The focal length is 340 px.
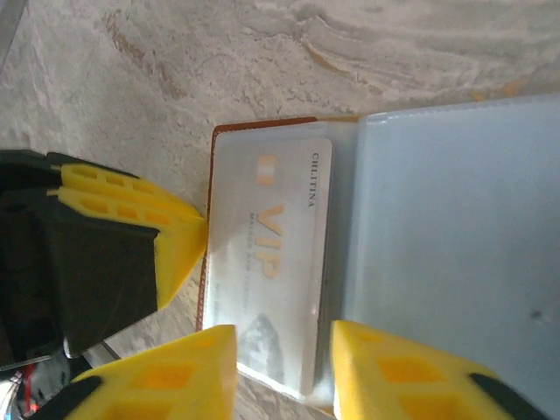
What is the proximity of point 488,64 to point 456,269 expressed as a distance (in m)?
0.058

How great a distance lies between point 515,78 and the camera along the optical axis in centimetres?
9.0

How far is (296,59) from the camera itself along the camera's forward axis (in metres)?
0.136

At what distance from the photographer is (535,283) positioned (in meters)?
0.083

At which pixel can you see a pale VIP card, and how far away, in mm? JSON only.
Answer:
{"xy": [271, 254], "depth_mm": 124}

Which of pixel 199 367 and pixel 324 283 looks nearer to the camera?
pixel 199 367

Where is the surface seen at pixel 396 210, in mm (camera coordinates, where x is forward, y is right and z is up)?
(103, 35, 0)

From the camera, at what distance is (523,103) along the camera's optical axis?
0.287 feet

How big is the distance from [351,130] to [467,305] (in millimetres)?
64

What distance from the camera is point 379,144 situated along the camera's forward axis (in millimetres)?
109

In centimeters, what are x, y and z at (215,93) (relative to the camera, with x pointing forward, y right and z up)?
(16.5, -3.2, 5.7)

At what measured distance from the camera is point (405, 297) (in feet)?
0.331

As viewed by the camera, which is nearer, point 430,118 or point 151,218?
point 430,118

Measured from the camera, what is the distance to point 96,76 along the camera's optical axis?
9.72 inches

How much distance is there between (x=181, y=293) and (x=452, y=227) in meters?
0.137

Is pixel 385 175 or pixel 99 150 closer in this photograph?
pixel 385 175

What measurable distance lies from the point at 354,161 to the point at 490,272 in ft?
0.167

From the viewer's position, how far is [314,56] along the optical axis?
130 millimetres
